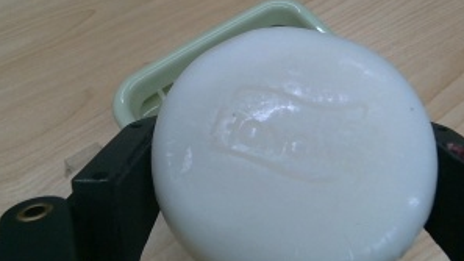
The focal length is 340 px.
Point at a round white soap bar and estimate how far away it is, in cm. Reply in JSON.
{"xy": [294, 150], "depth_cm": 7.0}
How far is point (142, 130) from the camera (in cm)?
8.5
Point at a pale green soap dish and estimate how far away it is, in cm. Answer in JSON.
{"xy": [142, 91], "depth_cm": 17.5}
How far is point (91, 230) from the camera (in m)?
0.066
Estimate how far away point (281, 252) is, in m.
0.064
